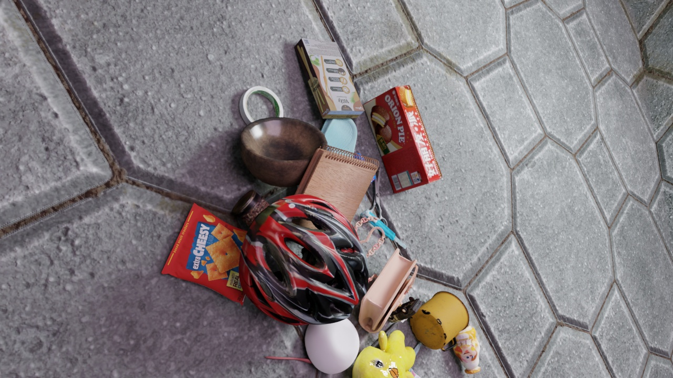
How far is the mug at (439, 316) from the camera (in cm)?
108.7
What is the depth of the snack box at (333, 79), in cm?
107.8
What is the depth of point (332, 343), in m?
0.894
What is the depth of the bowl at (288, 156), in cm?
90.8
